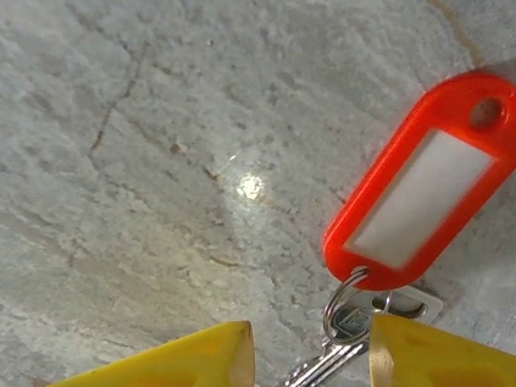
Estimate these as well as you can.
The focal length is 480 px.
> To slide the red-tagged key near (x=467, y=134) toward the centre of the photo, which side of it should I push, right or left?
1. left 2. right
2
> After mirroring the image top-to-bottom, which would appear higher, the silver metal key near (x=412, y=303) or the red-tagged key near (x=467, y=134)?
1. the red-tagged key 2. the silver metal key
2
